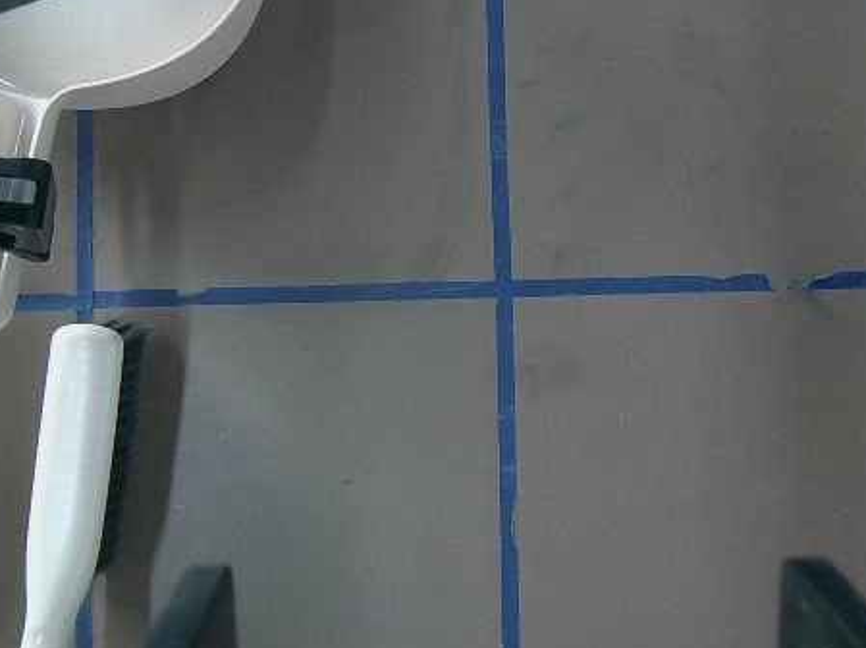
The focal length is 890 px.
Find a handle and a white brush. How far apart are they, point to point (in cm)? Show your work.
Handle: pixel (22, 122), depth ≈ 47.3 cm
White brush: pixel (87, 353), depth ≈ 46.7 cm
Offset in the image plane ≈ 12.8 cm
Depth offset = 47.3 - 46.7 = 0.6 cm
Distance = sqrt(offset in the image plane^2 + depth offset^2) = sqrt(12.8^2 + 0.6^2) = 12.8 cm
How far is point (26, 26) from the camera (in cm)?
52.6
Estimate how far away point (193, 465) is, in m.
0.51
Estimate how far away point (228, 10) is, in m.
0.48
